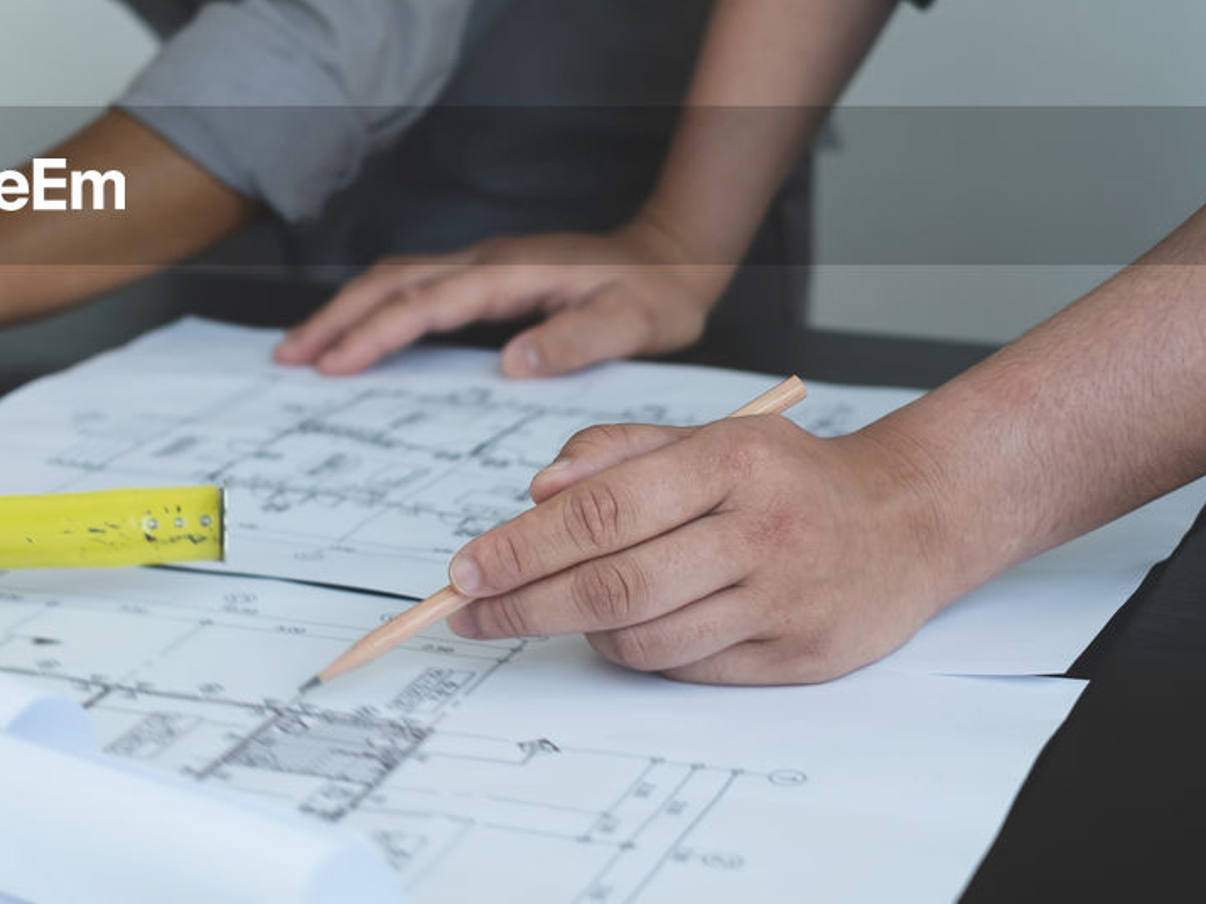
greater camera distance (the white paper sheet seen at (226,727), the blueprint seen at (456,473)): blueprint
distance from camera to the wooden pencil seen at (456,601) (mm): 724
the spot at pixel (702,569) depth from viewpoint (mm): 715
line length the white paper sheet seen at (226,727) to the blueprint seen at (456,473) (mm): 200
